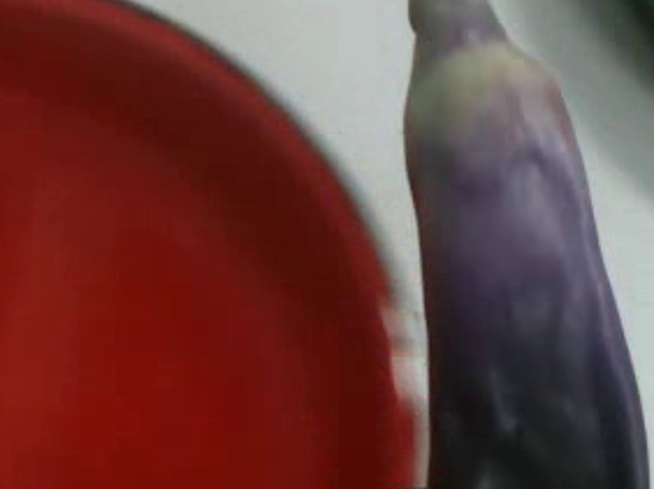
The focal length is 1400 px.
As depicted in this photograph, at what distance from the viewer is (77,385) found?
0.353 meters

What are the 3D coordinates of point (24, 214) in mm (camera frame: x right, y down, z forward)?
(-78, -8, 363)

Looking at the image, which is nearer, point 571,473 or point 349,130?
point 571,473

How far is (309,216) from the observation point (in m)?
0.344

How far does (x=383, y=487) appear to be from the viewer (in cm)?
32.6

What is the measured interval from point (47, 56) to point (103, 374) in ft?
0.272

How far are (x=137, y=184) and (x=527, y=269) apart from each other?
22.2 cm

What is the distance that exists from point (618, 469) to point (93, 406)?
219 mm

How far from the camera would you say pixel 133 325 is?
35.7 cm

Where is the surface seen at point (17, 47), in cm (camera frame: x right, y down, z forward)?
(-7.9, -5.0, 36.2)

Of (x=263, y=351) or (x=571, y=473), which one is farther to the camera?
(x=263, y=351)

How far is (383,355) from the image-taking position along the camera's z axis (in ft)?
1.086

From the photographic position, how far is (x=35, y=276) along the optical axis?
35.9 cm

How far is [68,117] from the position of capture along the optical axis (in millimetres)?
366

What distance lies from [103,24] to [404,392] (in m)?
0.119

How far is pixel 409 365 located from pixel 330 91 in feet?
0.282

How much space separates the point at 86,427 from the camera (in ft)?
1.149

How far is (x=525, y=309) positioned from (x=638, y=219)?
223 mm

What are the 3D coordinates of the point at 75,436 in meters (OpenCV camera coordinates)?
(-0.063, 0.048, 0.349)

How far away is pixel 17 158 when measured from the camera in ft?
1.199
